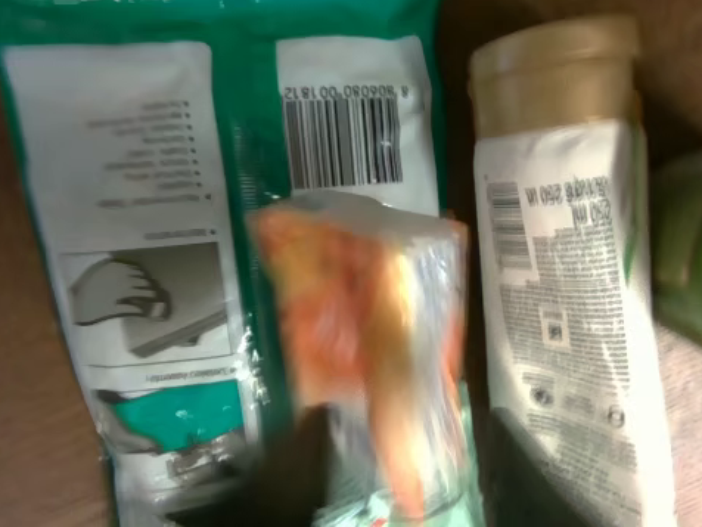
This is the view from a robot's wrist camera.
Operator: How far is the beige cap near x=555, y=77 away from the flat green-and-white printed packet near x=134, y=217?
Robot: 5.2 inches
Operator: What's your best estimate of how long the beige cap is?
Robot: 1.7 inches
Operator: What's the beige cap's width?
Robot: 1.0 inches
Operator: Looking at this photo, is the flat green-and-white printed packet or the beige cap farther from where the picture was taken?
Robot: The flat green-and-white printed packet
